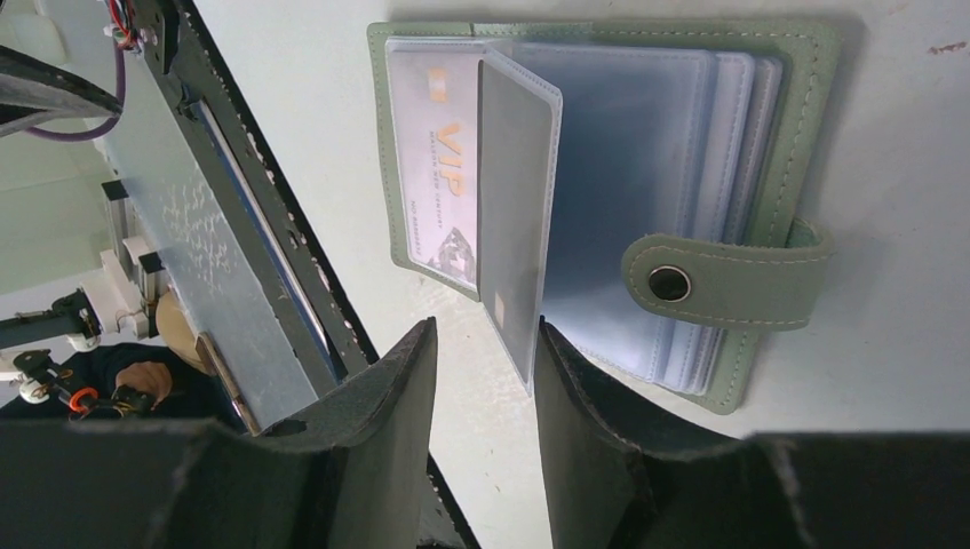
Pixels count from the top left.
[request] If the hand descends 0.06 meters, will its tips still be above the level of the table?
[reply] No
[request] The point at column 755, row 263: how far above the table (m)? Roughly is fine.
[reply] 0.02
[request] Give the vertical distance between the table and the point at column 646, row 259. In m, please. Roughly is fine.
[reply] 0.03
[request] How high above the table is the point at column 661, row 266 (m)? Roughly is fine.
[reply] 0.03
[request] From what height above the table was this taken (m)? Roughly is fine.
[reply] 0.13
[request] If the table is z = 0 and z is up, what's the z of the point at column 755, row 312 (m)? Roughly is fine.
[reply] 0.02
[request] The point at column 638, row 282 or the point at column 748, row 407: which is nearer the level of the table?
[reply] point at column 748, row 407
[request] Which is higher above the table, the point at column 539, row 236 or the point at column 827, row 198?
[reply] point at column 539, row 236
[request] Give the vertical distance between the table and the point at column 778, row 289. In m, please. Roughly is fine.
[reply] 0.02
